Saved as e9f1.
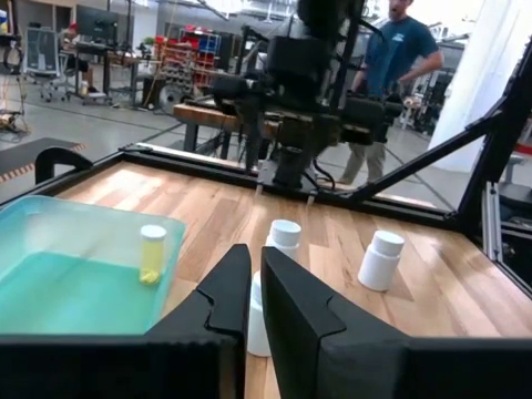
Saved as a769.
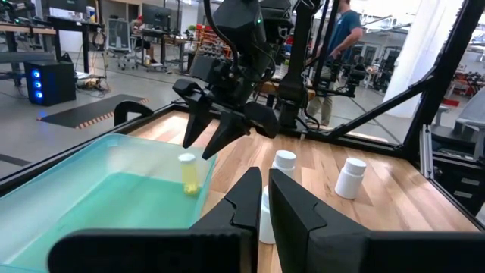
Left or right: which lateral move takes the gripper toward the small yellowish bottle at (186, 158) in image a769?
left

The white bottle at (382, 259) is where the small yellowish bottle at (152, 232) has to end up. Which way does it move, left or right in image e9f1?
right

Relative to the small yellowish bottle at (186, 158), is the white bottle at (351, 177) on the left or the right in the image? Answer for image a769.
right

